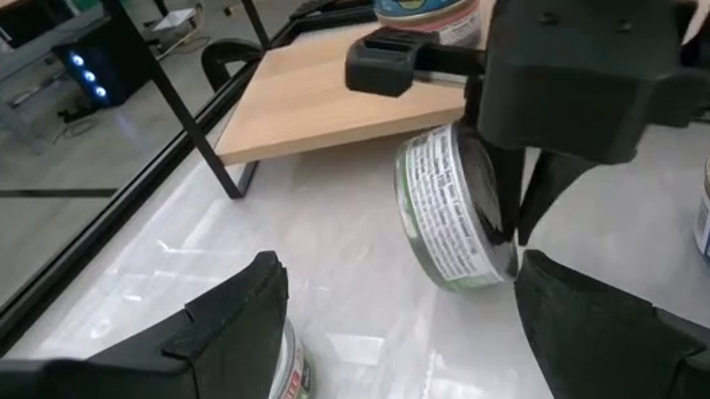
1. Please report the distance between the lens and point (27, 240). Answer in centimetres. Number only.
194.6
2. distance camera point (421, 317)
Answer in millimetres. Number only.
240
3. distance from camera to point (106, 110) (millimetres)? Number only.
2881
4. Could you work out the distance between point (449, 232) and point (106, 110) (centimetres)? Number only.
324.1
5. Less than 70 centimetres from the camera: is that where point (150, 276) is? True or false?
true
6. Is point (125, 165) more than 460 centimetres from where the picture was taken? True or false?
false
